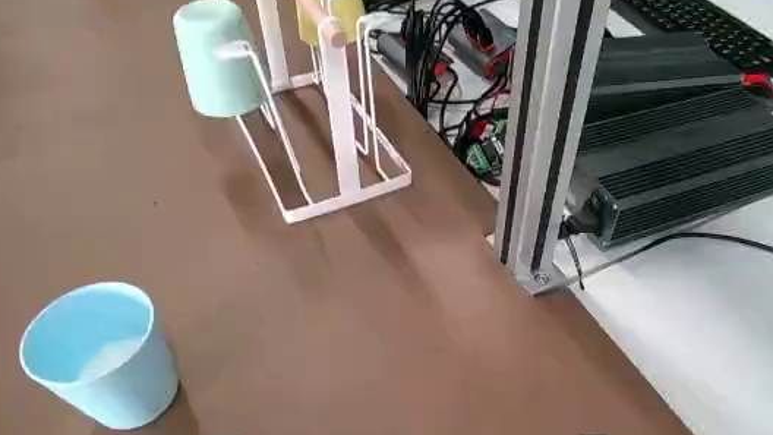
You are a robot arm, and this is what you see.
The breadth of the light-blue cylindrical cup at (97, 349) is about 10.0 cm.
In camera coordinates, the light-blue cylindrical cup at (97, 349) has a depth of 39.4 cm.
